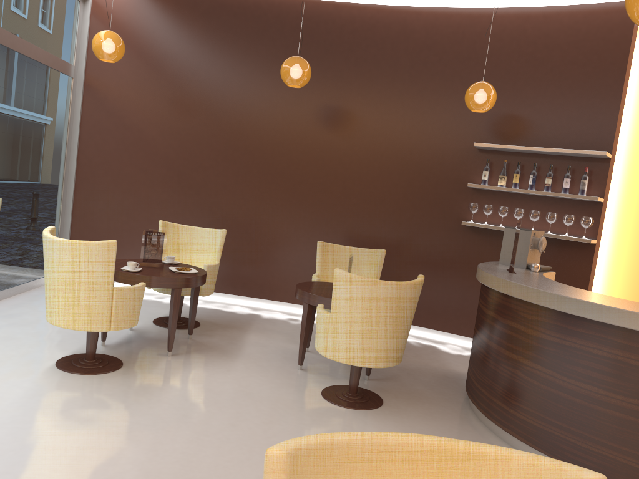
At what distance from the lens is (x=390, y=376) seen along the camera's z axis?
488 cm

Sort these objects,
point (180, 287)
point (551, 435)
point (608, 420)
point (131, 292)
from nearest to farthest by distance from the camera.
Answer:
1. point (608, 420)
2. point (551, 435)
3. point (131, 292)
4. point (180, 287)

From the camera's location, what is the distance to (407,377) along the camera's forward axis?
493 centimetres

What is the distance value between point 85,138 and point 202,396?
431cm

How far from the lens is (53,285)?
12.7 feet

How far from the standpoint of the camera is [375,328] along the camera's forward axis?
3845 mm

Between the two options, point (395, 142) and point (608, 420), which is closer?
point (608, 420)

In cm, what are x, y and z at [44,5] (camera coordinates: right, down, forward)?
(-289, -246, 581)

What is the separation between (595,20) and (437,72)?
1.66 m

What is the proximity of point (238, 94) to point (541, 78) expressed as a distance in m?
3.49

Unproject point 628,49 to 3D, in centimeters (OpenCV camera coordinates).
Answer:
(306, -188, 548)

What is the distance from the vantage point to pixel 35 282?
251 inches

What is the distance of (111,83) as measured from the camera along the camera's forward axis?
6.80m

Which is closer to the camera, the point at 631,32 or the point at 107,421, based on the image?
the point at 107,421

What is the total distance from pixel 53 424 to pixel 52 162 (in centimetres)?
408

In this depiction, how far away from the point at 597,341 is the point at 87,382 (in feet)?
10.9

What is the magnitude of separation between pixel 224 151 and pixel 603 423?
509cm

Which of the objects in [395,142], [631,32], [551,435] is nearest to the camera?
[551,435]

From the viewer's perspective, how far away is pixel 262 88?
6.77m

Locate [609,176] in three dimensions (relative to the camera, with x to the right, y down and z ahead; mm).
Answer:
(2968, -647, 5654)

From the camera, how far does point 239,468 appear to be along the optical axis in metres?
2.99

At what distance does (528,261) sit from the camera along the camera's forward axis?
15.7ft

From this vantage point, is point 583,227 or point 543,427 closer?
point 543,427
